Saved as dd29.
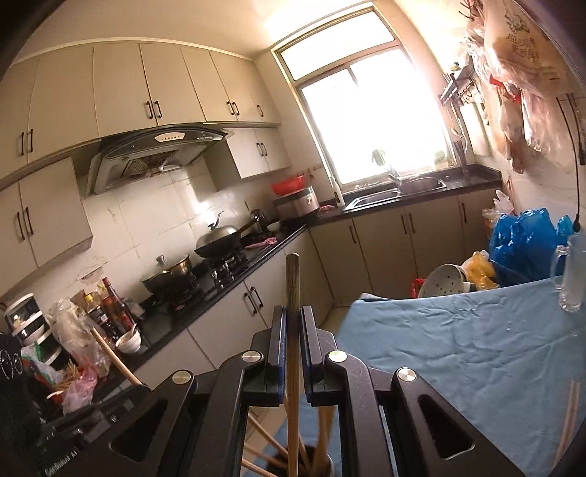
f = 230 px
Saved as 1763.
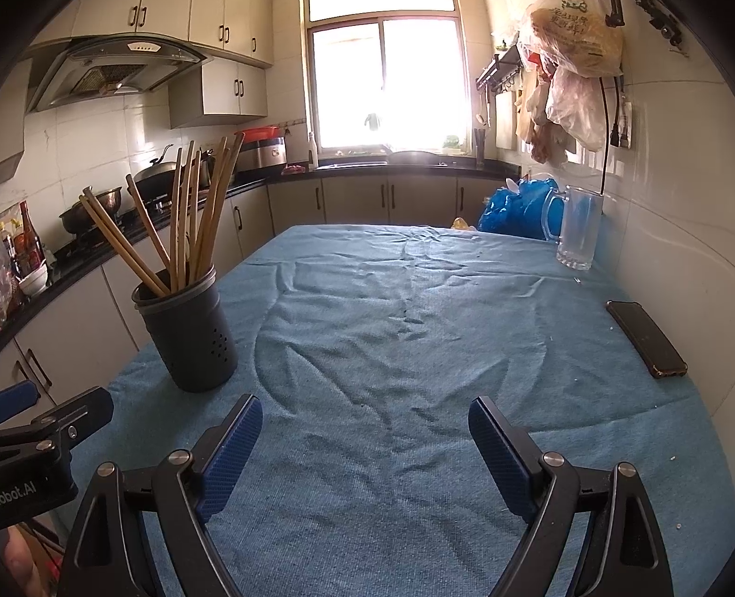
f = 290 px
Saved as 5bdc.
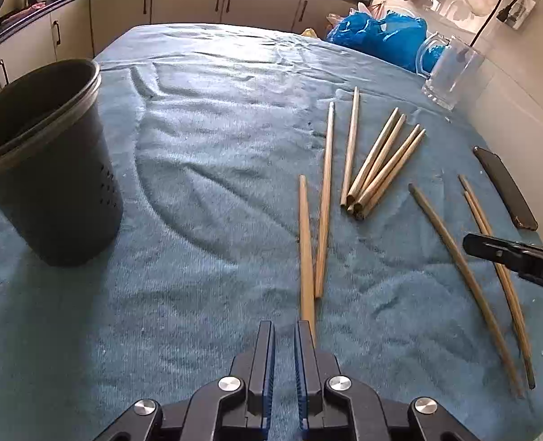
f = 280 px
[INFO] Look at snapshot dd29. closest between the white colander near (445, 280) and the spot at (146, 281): the white colander near (445, 280)
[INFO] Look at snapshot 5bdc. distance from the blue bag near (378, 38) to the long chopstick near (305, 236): 752 millimetres
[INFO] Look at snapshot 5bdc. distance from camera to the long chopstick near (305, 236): 187 millimetres
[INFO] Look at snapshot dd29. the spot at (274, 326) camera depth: 101 millimetres
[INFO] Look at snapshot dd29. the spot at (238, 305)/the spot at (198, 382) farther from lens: the spot at (238, 305)
